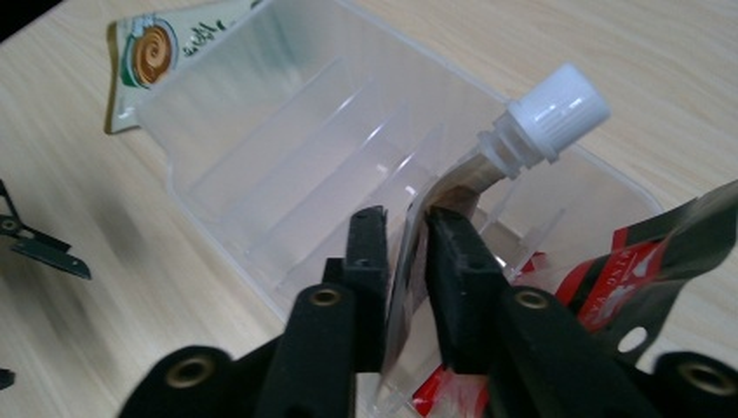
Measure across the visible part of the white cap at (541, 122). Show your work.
Actual size ≈ 1.7 cm
Endpoints: (522, 99), (562, 149)
Apparent size = √((562 − 522)² + (149 − 99)²) = 64 px
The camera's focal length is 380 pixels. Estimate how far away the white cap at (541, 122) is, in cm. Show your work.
Depth = focal length × actual size / apparent size = 380 × 1.7 / 64 = 10.1 cm
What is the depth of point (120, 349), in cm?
24.2
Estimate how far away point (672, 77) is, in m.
0.272
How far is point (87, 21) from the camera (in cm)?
35.7
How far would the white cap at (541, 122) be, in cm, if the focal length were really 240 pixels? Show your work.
Depth = focal length × actual size / apparent size = 240 × 1.7 / 64 = 6.4 cm
